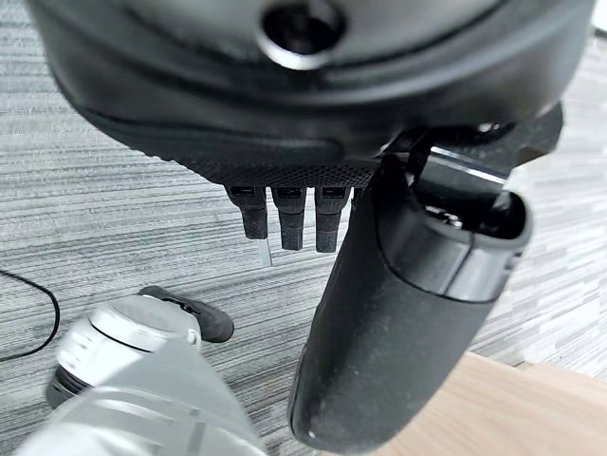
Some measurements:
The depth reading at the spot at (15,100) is 44.1 cm.
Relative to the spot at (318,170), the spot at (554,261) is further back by 94.1 cm.
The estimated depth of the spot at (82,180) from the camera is 48.3 cm.
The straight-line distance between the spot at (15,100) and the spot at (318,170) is 62.9 cm.
